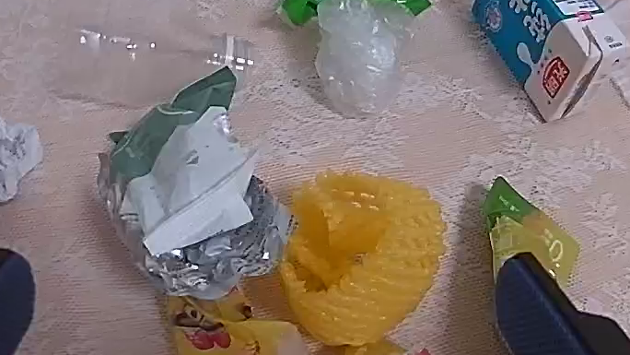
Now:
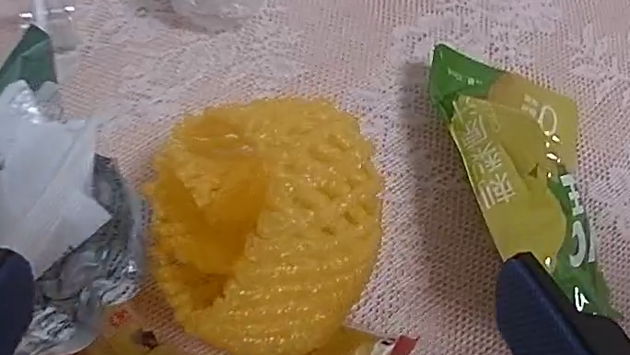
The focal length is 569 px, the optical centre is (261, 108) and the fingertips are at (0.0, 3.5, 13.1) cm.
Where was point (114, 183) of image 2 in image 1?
[259, 198]
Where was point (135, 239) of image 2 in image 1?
[274, 238]
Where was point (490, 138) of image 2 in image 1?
[515, 249]
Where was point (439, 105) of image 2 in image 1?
[487, 218]
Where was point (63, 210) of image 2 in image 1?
[225, 204]
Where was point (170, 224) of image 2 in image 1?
[297, 236]
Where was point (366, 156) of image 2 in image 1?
[441, 230]
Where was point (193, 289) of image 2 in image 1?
[304, 282]
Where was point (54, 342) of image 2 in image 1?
[195, 289]
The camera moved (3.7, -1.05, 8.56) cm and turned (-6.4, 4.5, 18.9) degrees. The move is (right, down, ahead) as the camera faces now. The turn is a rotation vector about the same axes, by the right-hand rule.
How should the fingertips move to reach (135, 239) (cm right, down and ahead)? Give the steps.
In image 1: (274, 238)
Lens distortion: small
Without the rotation = (274, 238) rotated by (6.4, -4.5, -18.9) degrees = (261, 170)
Shift in x = 261 - 135 = 126 px
Pixels from centre = 261 - 261 = 0 px
Depth = (focal length * move right - pixels from centre * move ahead) / shift = (569 * 3.7 - 0 * 8.56) / 126 = (2105.3 - 0) / 126 = 2105.3 / 126 = 16.7 cm
Right of the camera ≈ -3.8 cm
Down from the camera ≈ 4.0 cm
Offset = (right, down, depth) - fingertips = (-3.8, 4.0, 16.7) - (0.0, 3.5, 13.1) = (-3.8, 0.5, 3.6) cm
Would the fingertips close on that exact spot? no
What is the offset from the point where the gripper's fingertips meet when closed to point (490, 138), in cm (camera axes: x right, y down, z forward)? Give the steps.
In image 1: (515, 249)
Lens distortion: too large to triangulate
Depth by eye ≈ 17.8 cm
Right of the camera ≈ 7.6 cm
Down from the camera ≈ 1.0 cm
Offset = (right, down, depth) - fingertips = (7.6, 1.0, 17.8) - (0.0, 3.5, 13.1) = (7.6, -2.5, 4.7) cm
Would the fingertips close on that exact spot? no
